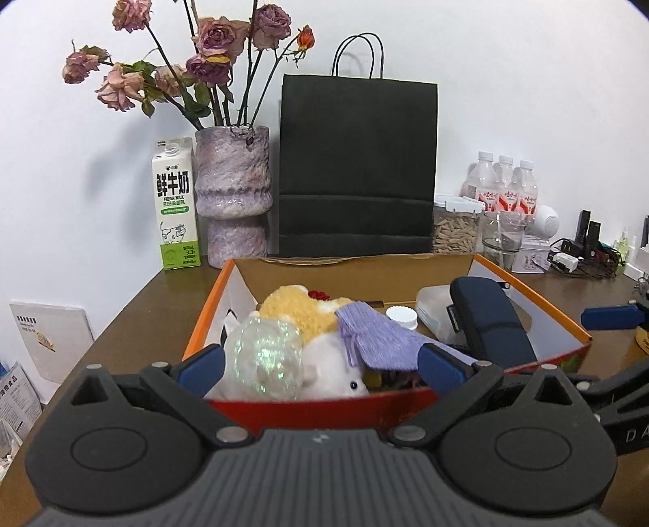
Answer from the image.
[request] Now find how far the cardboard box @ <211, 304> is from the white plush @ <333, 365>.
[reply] About 116mm
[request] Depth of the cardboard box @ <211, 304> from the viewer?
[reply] About 249mm
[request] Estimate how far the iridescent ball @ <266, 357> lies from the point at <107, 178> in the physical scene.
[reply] About 635mm
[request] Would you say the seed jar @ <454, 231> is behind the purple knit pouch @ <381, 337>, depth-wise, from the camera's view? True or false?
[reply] True
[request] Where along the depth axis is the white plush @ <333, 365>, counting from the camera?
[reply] About 219mm
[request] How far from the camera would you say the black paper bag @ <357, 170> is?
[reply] About 468mm
